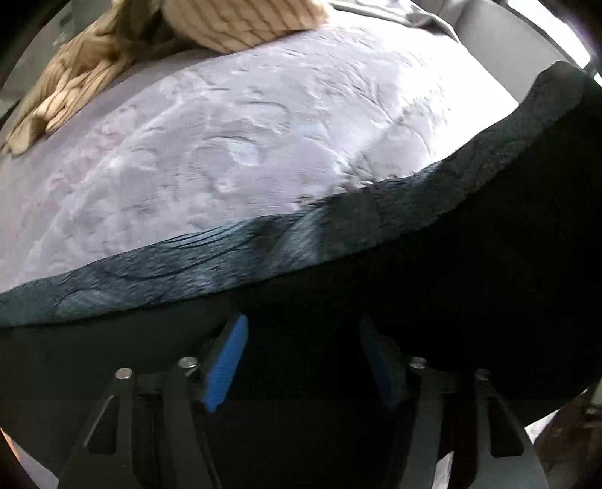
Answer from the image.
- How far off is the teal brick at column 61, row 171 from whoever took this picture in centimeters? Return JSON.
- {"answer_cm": null}
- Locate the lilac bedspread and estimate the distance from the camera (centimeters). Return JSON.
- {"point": [225, 150], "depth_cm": 15.8}
